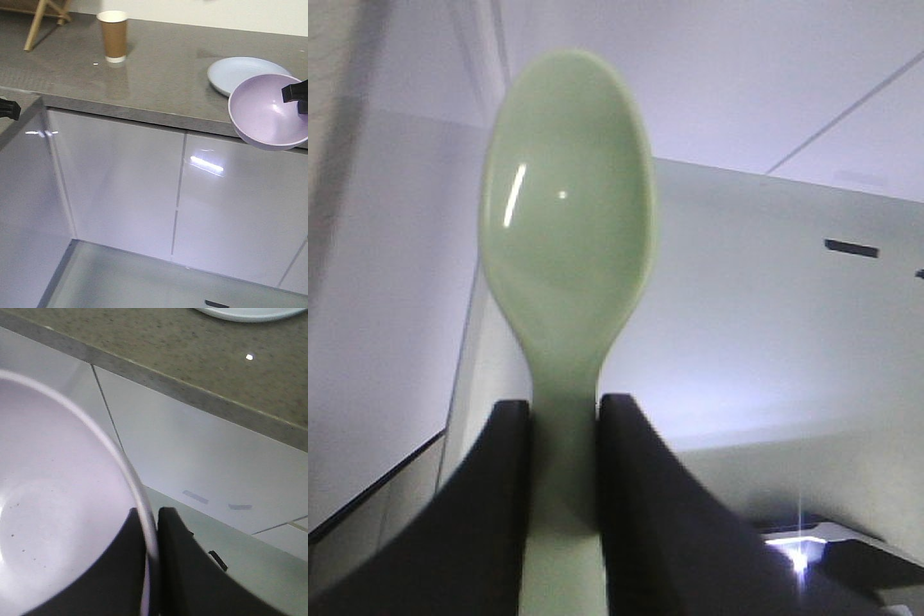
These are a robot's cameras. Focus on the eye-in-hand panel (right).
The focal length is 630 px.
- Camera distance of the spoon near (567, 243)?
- 139mm
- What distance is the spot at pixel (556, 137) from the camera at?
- 142mm
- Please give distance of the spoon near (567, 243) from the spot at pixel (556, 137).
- 25mm
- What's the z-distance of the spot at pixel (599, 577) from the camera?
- 115mm
